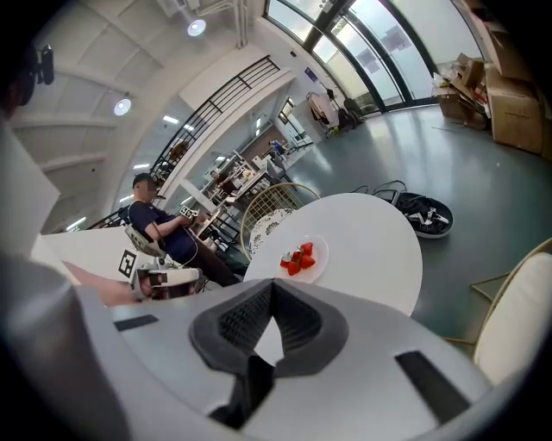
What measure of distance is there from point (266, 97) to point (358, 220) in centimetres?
521.1

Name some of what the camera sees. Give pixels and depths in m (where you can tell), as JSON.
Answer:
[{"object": "black bag", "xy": [427, 214]}, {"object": "seated person", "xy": [159, 226]}, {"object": "plate", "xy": [318, 259], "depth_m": 0.297}]

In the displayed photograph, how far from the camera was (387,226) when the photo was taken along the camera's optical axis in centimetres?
22.5

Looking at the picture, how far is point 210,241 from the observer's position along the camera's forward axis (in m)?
1.954

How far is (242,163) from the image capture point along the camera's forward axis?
4257 mm

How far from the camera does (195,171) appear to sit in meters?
4.265

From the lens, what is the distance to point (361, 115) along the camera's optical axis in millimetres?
2576

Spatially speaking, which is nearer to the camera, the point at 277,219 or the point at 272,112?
the point at 277,219

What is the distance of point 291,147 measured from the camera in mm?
5183

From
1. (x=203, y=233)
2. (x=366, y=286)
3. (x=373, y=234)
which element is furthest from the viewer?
(x=203, y=233)

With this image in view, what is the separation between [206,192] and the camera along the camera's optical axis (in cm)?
439.3

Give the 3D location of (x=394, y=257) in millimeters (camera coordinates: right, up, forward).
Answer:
(209, -71, 177)

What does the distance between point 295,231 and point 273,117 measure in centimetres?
622.8

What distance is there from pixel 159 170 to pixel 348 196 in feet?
20.014

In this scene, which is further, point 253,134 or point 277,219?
point 253,134

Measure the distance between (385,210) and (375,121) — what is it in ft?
12.259

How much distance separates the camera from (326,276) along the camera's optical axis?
256mm

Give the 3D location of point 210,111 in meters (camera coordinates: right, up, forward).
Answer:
(-2.189, 3.542, 3.359)
